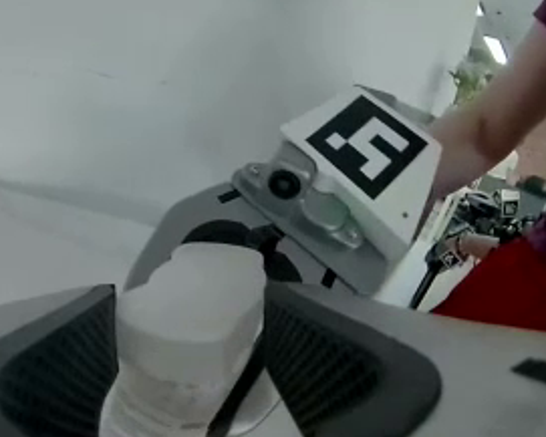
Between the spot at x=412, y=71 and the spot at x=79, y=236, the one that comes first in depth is the spot at x=79, y=236.
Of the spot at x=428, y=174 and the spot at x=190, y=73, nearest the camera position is the spot at x=428, y=174.
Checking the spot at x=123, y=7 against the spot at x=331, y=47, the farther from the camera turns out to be the spot at x=331, y=47.
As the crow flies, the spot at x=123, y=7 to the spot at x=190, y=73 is 6.6 in.
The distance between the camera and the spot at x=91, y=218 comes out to 15.1 in.
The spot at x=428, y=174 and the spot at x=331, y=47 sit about 25.7 in from each other.
